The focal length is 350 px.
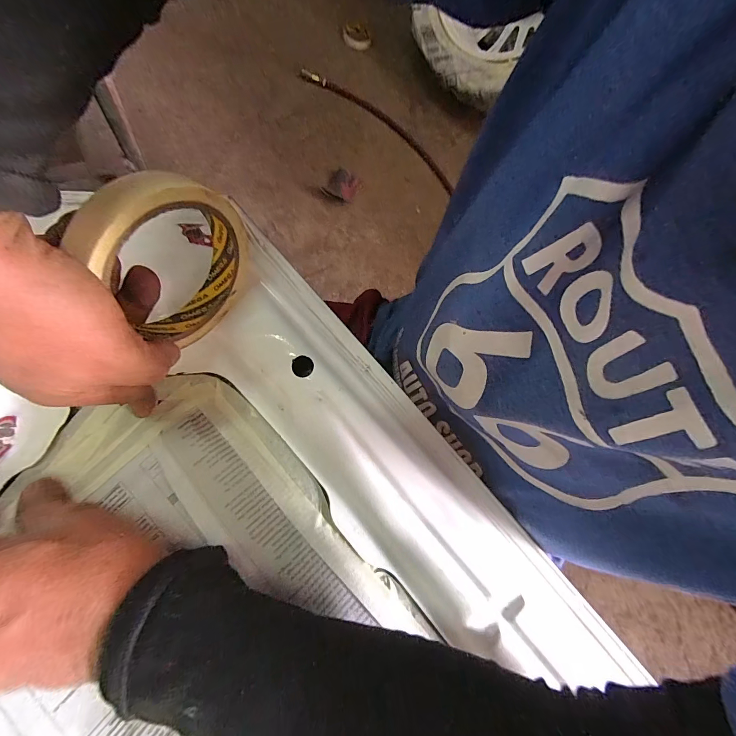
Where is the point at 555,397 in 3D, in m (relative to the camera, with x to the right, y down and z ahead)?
(0.084, 0.013, 0.159)

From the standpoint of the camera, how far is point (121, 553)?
175mm

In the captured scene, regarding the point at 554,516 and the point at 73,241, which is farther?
the point at 554,516

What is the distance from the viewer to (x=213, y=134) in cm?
85.6

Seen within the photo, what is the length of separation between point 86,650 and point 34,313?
0.15 metres

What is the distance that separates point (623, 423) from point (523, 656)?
17.0 centimetres

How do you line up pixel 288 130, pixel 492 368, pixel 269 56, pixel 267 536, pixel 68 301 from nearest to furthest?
pixel 68 301 → pixel 492 368 → pixel 267 536 → pixel 288 130 → pixel 269 56

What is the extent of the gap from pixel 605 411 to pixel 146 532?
264 millimetres

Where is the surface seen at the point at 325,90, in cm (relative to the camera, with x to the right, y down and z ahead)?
(-12.1, -78.4, 100.2)

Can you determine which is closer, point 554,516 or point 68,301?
point 68,301

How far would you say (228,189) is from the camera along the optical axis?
826 mm

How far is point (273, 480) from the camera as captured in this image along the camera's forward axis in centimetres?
24.9

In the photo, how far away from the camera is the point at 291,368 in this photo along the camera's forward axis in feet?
0.78

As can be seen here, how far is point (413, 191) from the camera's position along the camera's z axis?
917 millimetres

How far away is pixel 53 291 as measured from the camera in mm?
126

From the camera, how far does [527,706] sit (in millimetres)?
165

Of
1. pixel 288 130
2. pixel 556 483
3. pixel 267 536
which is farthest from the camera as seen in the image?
pixel 288 130

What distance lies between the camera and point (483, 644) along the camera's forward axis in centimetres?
21.8

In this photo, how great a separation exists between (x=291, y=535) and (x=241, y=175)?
858 millimetres

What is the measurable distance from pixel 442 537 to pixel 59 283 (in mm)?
239

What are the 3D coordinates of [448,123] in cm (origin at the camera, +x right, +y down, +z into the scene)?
(23.1, -70.3, 102.0)

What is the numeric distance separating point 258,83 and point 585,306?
1.26 m

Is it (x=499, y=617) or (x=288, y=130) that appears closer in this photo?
(x=499, y=617)
